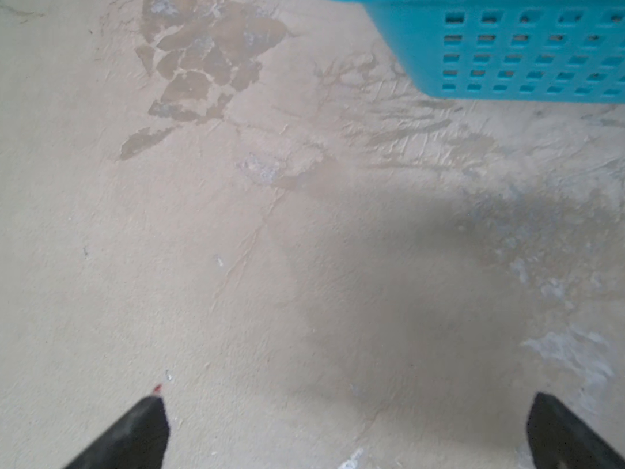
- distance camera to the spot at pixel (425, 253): 6.7 inches
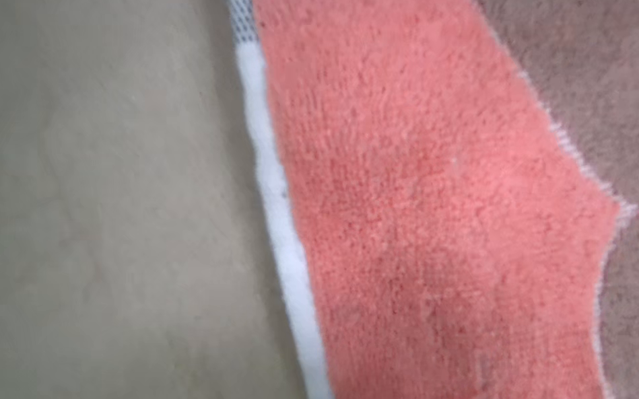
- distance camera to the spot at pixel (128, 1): 4.1 inches
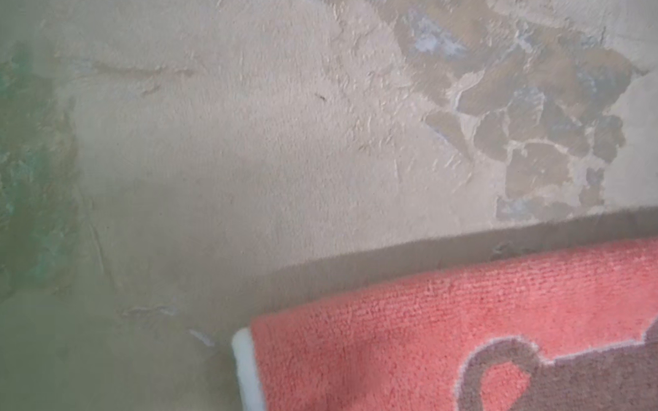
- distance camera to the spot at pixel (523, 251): 6.6 inches
